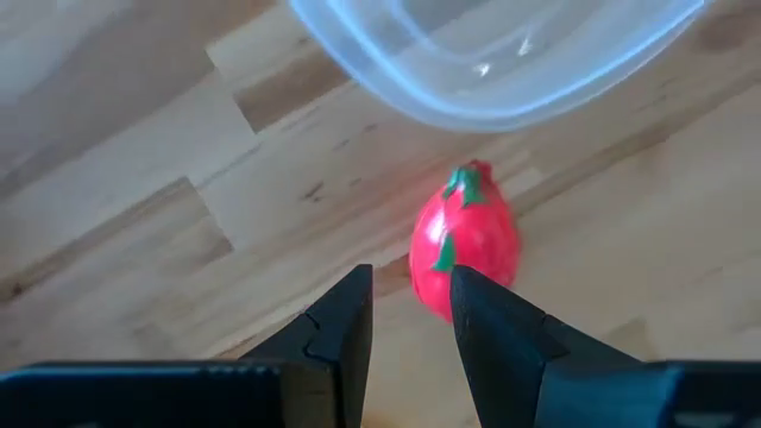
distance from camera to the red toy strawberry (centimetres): 15.2
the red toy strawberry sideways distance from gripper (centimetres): right by 2.2
